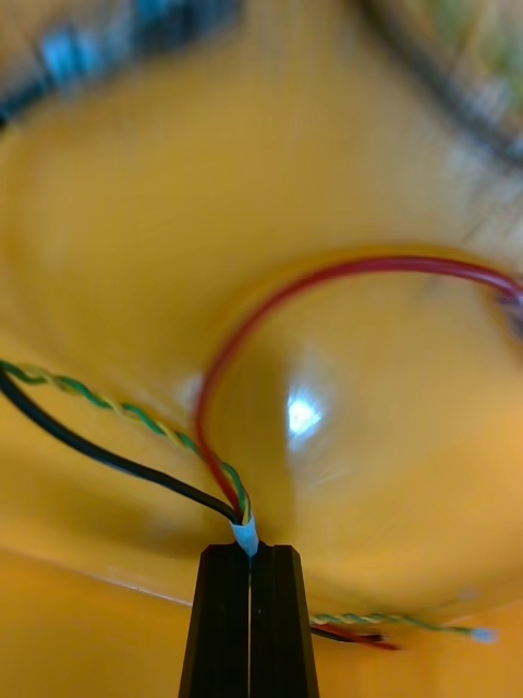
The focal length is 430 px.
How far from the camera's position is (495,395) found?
0.071 metres

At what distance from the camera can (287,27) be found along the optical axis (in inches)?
1.49

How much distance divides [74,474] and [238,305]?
49mm

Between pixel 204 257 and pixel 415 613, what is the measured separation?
143 mm

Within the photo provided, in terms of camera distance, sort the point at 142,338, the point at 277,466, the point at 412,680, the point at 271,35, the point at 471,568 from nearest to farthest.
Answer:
the point at 271,35 → the point at 142,338 → the point at 277,466 → the point at 471,568 → the point at 412,680

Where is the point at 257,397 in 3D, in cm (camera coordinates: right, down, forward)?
(0.1, 0.8, 6.9)

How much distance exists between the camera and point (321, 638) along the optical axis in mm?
154

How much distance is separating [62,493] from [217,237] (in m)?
0.064

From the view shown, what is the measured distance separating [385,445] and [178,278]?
0.049 m

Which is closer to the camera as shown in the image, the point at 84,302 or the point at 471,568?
the point at 84,302

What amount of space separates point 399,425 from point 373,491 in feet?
0.070

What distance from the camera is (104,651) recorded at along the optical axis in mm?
111

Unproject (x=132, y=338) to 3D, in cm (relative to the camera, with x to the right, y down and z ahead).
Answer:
(-1.7, -0.1, 6.1)

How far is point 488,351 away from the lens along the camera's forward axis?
0.211ft

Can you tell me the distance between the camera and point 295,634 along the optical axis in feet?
0.263

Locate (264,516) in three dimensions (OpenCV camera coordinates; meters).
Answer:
(0.003, 0.037, 0.094)

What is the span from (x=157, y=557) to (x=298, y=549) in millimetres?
35

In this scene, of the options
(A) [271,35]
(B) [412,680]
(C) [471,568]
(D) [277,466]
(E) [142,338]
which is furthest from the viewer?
(B) [412,680]

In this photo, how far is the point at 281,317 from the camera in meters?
0.059

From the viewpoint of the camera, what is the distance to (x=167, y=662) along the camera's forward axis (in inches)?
4.73

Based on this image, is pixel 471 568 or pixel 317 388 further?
pixel 471 568

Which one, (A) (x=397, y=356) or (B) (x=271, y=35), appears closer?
(B) (x=271, y=35)

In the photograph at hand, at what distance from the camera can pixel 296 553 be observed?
0.331ft
